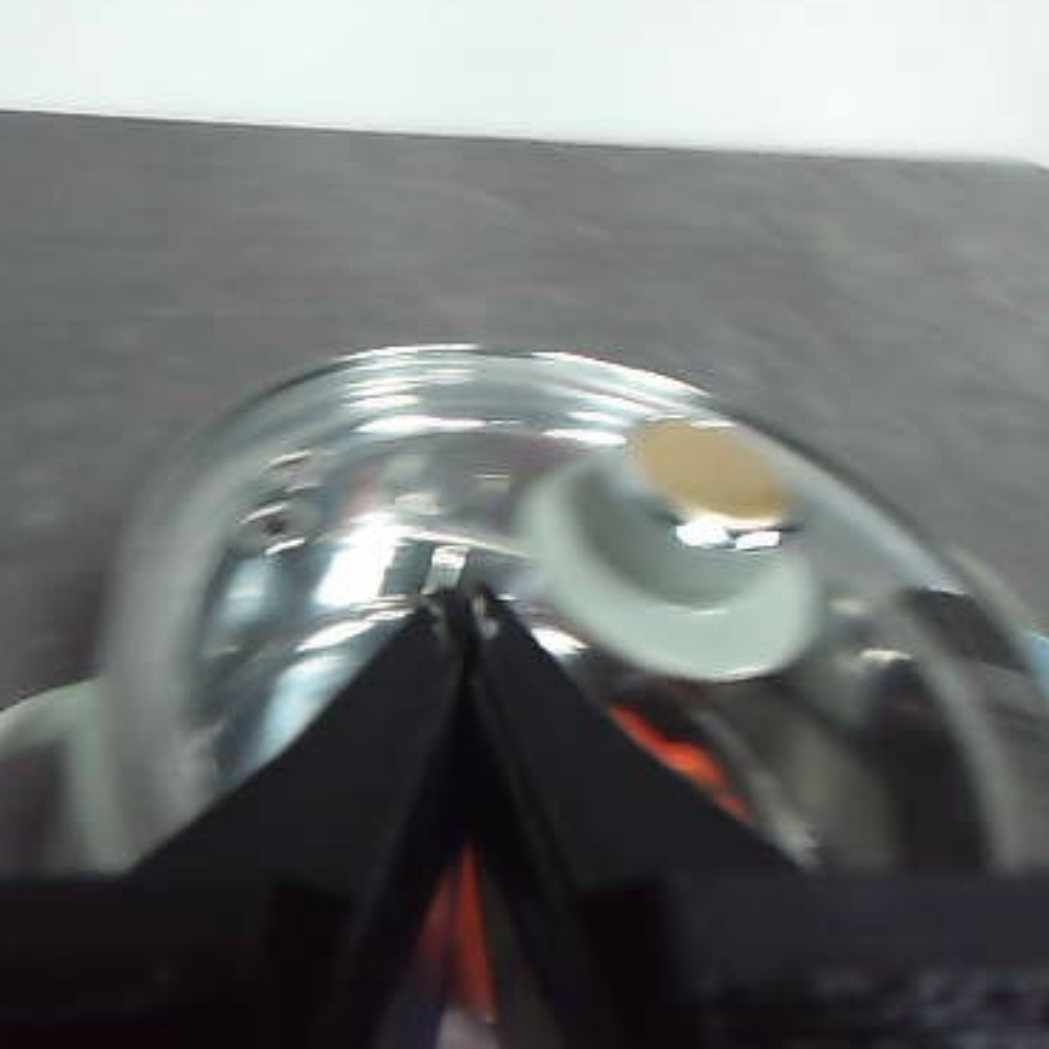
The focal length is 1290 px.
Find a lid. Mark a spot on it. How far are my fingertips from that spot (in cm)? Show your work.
Where the fingertips would meet: pixel (461, 628), depth ≈ 13.3 cm
Lid: pixel (760, 621), depth ≈ 28.3 cm
Ahead = object depth - fingertip depth = 28.3 - 13.3 = 15.0 cm
Right of the fingertips ≈ 6.5 cm
Down from the fingertips ≈ 2.9 cm
Total distance = sqrt(ahead^2 + right^2 + down^2) = sqrt(15.0^2 + 6.5^2 + 2.9^2) = 16.6 cm
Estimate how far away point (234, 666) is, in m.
0.318
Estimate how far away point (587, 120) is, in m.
0.925
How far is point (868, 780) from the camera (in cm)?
36.1
